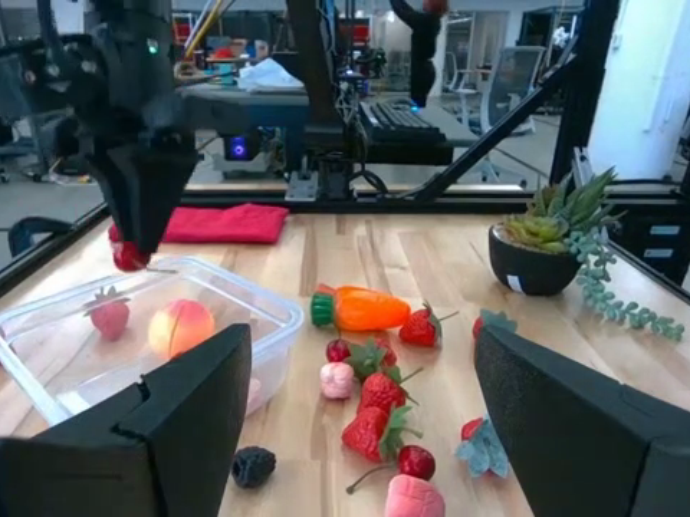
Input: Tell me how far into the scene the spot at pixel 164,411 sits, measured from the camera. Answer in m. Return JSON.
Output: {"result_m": 0.063}
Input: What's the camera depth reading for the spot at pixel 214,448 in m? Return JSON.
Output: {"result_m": 0.080}
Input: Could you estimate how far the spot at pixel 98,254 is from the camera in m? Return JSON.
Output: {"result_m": 0.590}
